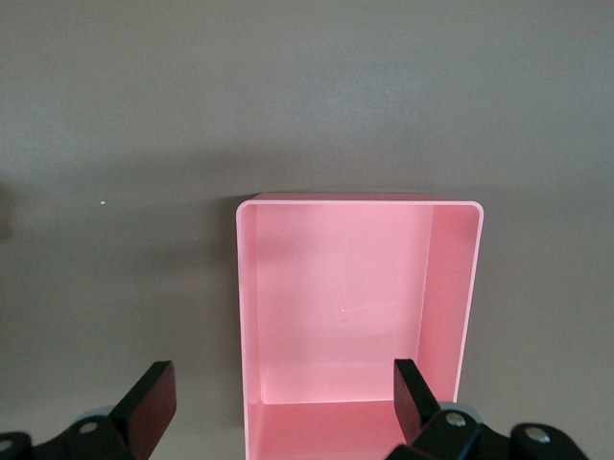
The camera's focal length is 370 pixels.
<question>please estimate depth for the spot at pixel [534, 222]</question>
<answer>471 millimeters.</answer>
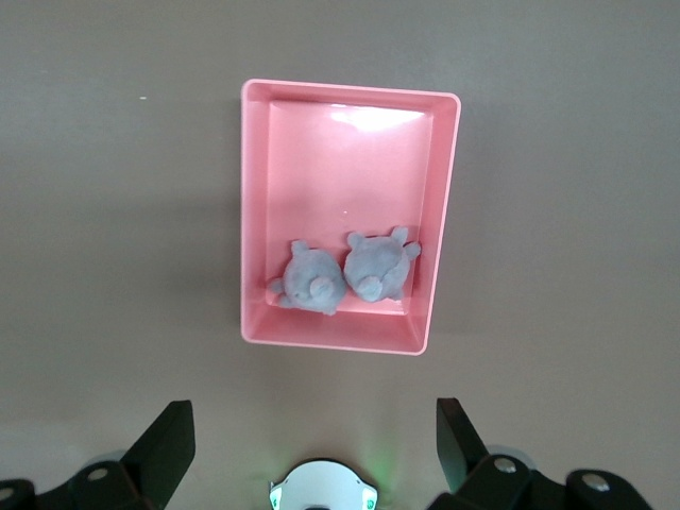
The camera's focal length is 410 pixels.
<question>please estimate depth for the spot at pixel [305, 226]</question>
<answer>592 millimeters.</answer>
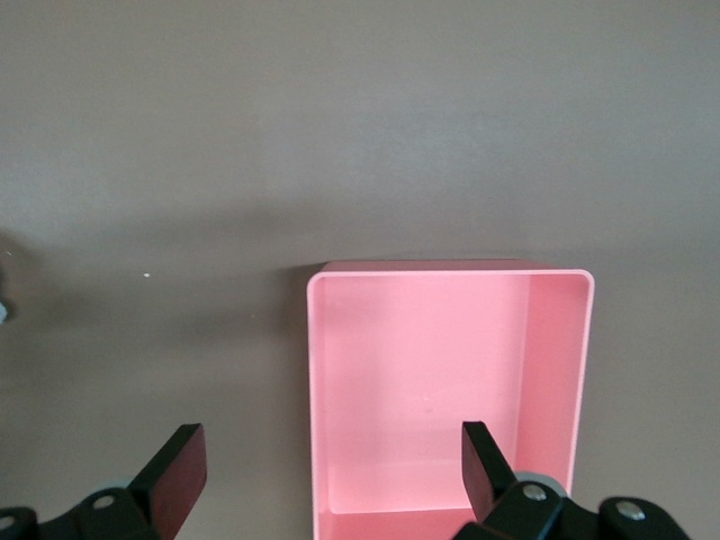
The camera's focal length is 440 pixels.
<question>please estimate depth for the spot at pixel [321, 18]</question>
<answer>398 millimeters.</answer>
